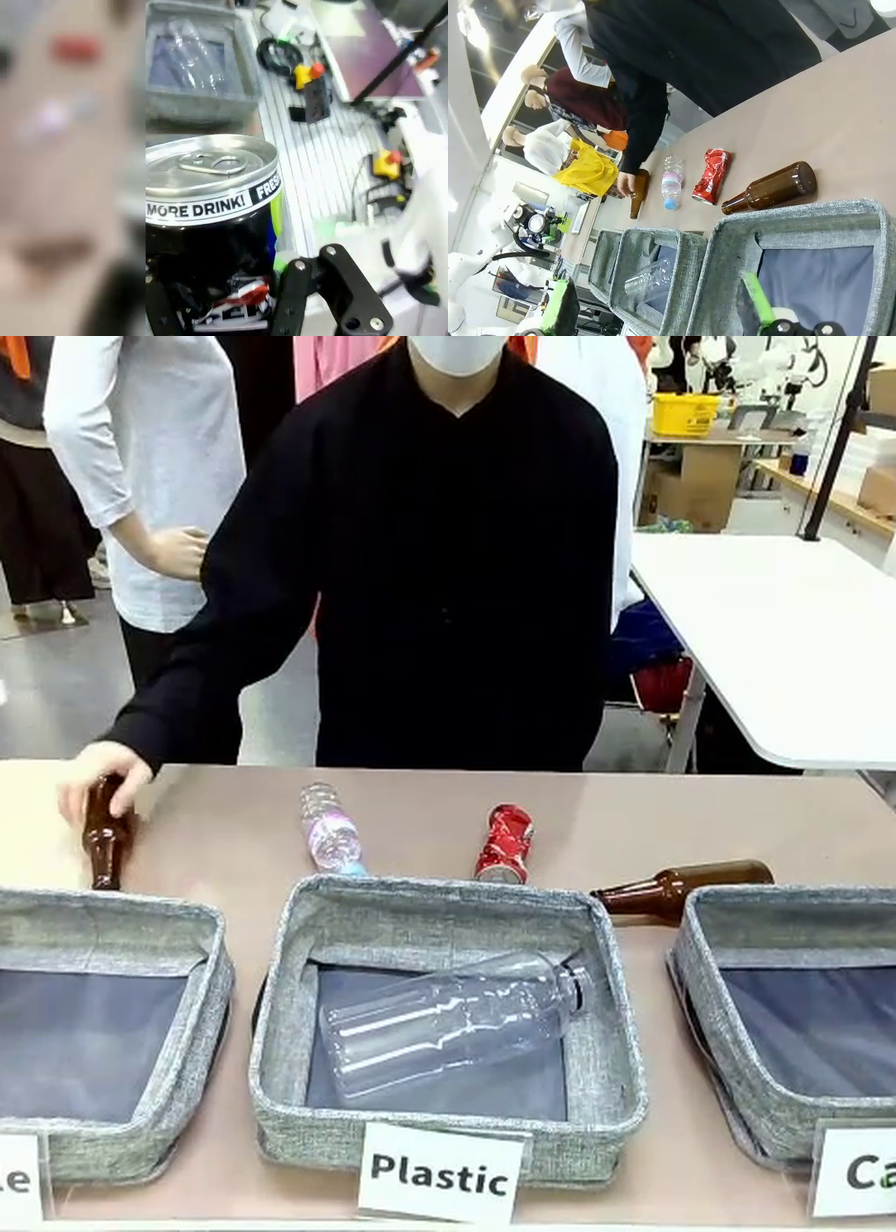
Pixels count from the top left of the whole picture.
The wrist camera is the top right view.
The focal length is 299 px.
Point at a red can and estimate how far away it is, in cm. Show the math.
Pixel: (713, 174)
Endpoints: (704, 202), (721, 149)
Size in pixels = √((721 - 704)² + (202 - 149)²) = 56 px
Actual size ≈ 12.3 cm
Depth = focal length · actual size / size in pixels = 299 · 12.3 / 56 = 65.7 cm
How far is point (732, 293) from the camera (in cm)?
46.8
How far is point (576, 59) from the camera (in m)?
1.108
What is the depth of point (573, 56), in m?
1.107
